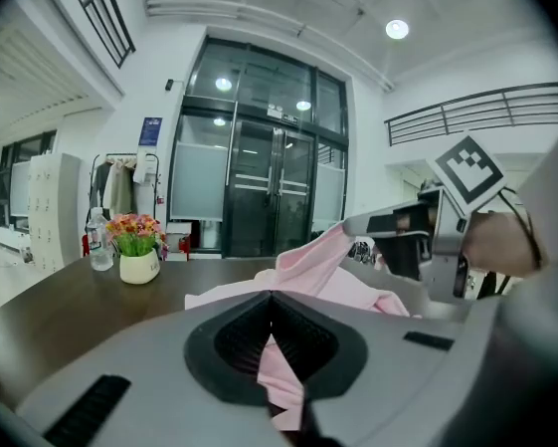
Of the surface at (168,221) and the surface at (153,177), which is a longer way from the camera?
surface at (168,221)

What's the camera's distance to the surface at (281,114), in cm? No need to be exact.
237

What distance separates the surface at (163,312) from the camera, in cm? No need to be exact.
24

Which is closer: the surface at (356,176), the surface at (156,163)?
surface at (156,163)

